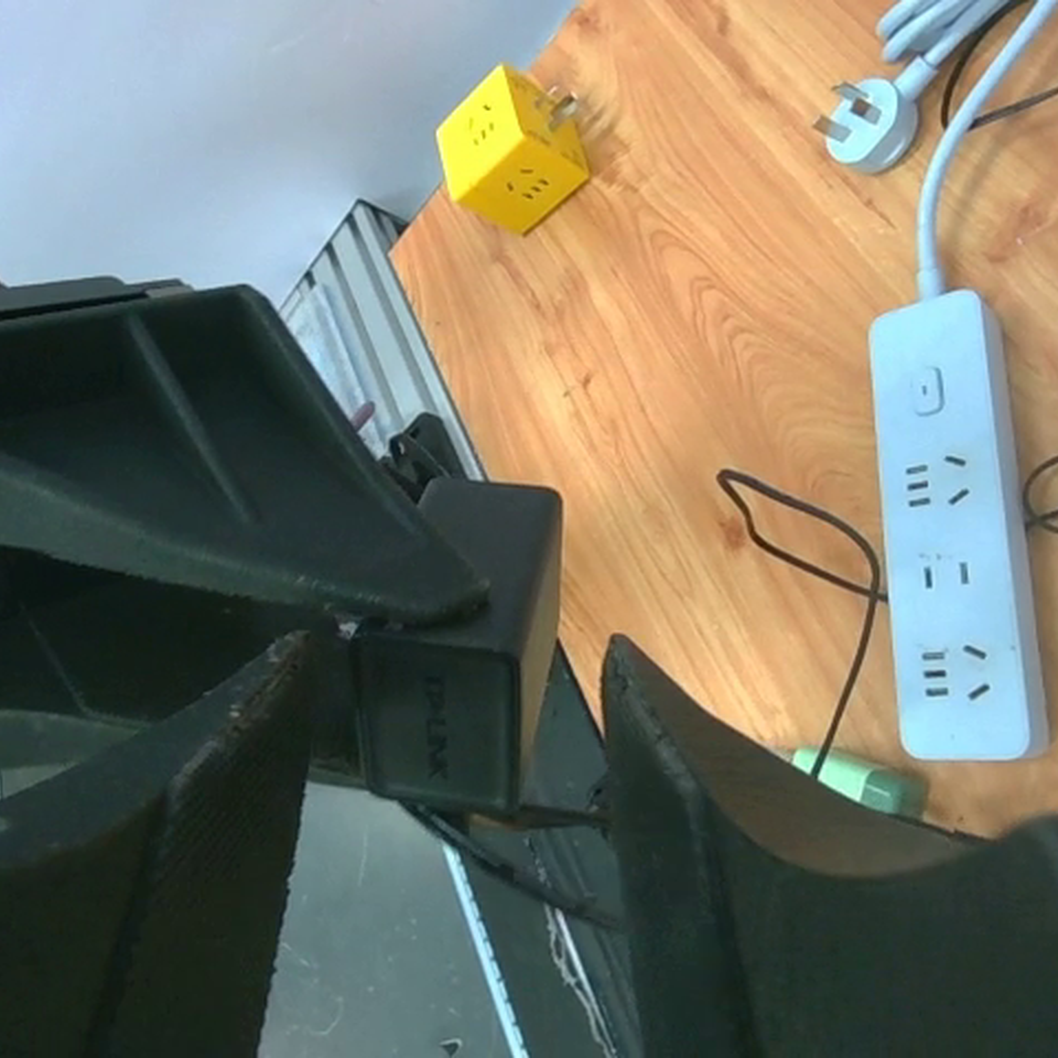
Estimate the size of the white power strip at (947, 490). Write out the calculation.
True size ≈ 17.2 cm
Edge pixels: (926, 301), (977, 759)
Apparent size = √((977 - 926)² + (759 - 301)²) = 461 px
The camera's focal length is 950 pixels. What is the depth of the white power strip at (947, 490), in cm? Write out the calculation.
Depth = focal length · true size / apparent size = 950 · 17.2 / 461 = 35.4 cm
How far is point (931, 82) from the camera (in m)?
0.406
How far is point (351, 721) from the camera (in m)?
0.159
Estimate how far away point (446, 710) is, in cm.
14.3
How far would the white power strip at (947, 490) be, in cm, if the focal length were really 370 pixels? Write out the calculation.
Depth = focal length · true size / apparent size = 370 · 17.2 / 461 = 13.8 cm
